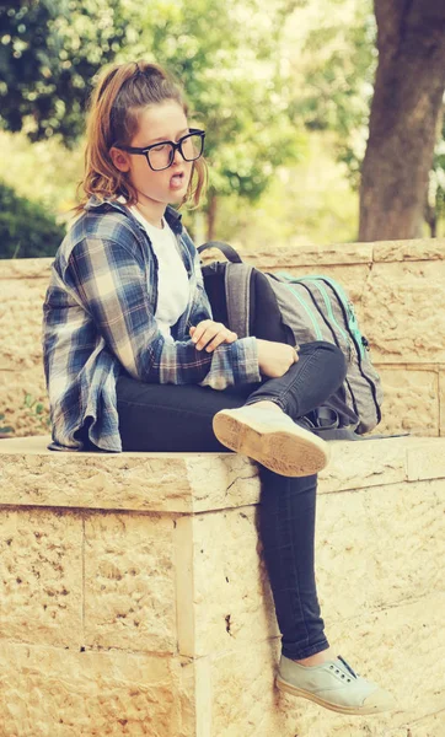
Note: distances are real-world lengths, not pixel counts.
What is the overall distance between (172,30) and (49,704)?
14223 mm

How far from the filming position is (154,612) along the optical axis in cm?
292

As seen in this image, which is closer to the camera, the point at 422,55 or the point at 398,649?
the point at 398,649

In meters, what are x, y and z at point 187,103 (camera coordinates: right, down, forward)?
(-0.11, -0.82, 3.53)

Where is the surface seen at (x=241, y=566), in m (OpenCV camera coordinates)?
(0.05, 0.53, 3.05)

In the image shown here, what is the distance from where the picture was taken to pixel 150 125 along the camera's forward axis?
3354 millimetres

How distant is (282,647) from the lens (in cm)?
312

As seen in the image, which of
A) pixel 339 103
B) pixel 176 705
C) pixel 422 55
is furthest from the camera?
pixel 339 103

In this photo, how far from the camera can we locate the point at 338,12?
19.2 m

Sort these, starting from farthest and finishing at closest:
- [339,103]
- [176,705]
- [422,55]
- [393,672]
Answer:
[339,103]
[422,55]
[393,672]
[176,705]

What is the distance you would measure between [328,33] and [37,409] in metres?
15.4

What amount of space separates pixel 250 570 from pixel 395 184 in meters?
6.28

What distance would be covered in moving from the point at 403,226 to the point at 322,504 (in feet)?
19.5

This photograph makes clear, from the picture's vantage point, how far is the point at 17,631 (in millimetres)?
3129

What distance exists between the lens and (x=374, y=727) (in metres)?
3.59

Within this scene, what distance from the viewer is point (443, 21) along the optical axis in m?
8.69

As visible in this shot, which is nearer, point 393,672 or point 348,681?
point 348,681

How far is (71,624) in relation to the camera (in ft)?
9.96

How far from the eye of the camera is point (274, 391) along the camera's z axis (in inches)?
123

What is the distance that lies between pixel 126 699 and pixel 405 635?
3.73 feet

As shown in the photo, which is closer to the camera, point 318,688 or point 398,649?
point 318,688

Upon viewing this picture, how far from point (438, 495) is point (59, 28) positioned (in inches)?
282

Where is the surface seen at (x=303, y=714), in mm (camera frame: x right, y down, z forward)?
(232, 996, 3273)
